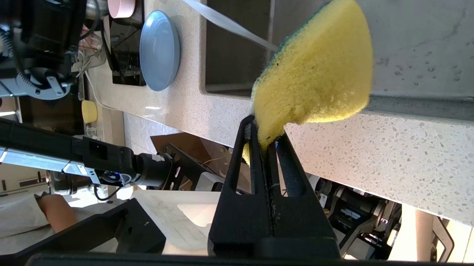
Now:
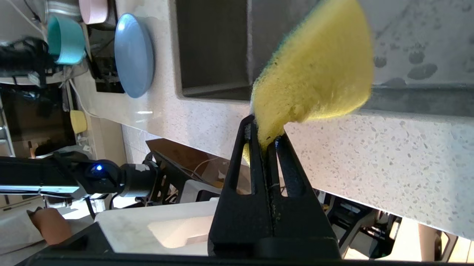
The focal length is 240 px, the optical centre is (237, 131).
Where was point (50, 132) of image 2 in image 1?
[61, 121]
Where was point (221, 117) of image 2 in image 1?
[245, 113]
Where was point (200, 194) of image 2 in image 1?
[215, 185]
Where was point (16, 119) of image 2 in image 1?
[30, 105]
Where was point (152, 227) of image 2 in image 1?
[181, 207]
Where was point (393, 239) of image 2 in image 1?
[390, 246]
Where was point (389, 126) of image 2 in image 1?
[409, 127]
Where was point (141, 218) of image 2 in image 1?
[171, 199]
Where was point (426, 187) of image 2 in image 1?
[439, 181]
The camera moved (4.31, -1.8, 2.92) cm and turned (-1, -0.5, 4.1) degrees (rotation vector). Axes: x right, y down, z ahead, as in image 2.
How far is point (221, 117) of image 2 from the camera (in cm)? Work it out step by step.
Match in image 1: (245, 113)
Lens distortion: small
With the camera's turn undone = (245, 113) rotated by (1, 0.5, -4.1) degrees = (246, 108)
Disparity in x = 246 - 221 = 25 px
Pixels from centre = 246 - 237 = 9 px
Depth = (focal length * move right - pixels from centre * move ahead) / disparity = (240 * 4.31 - 9 * 2.92) / 25 = (1034.4 - 26.28) / 25 = 1008.12 / 25 = 40.3 cm
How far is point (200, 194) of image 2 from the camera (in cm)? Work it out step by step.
Match in image 1: (215, 185)
Lens distortion: small
With the camera's turn undone = (215, 185) rotated by (1, 0.5, -4.1) degrees = (221, 182)
Disparity in x = 221 - 200 = 21 px
Pixels from centre = 221 - 237 = -16 px
Depth = (focal length * move right - pixels from centre * move ahead) / disparity = (240 * 4.31 - (-16) * 2.92) / 21 = (1034.4 - (-46.72)) / 21 = 1081.12 / 21 = 51.5 cm
